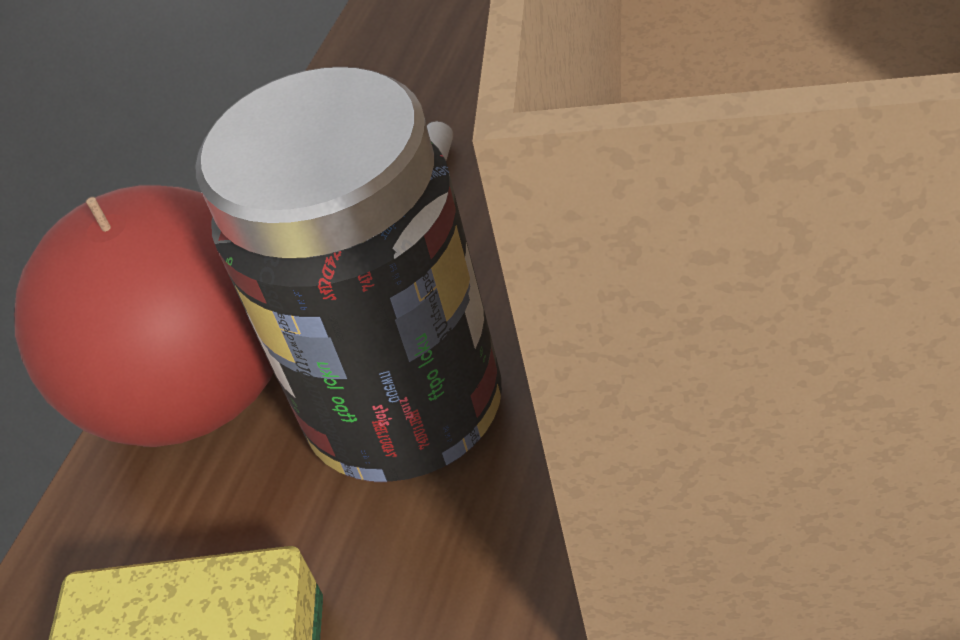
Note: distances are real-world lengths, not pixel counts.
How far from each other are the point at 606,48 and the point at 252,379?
148 millimetres

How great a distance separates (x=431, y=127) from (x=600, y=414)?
24.0 centimetres

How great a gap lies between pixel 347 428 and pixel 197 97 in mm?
1868

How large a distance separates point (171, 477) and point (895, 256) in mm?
242

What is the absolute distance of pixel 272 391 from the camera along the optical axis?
14.58 inches

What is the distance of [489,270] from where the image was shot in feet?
1.277

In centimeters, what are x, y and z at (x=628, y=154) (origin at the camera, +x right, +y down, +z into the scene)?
(2.0, -2.3, 16.4)

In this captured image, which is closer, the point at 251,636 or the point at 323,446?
the point at 251,636

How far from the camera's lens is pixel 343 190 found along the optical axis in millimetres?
264

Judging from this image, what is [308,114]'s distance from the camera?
285 millimetres

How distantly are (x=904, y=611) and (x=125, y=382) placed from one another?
0.199 meters

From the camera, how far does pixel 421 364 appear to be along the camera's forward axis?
0.302 meters

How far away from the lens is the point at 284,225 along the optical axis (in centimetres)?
26.4

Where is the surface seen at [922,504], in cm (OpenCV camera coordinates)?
(8.1, 3.4, 22.0)

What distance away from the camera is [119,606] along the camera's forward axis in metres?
0.298

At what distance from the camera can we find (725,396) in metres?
0.201

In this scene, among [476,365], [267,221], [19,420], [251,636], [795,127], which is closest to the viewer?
[795,127]

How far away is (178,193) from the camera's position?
13.36 inches

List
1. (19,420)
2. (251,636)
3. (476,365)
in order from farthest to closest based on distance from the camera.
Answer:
(19,420) → (476,365) → (251,636)

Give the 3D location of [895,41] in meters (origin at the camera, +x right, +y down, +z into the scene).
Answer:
(0.148, -0.099, 0.426)

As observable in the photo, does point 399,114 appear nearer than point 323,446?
Yes

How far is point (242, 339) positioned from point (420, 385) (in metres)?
0.055

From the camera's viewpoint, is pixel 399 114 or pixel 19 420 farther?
pixel 19 420
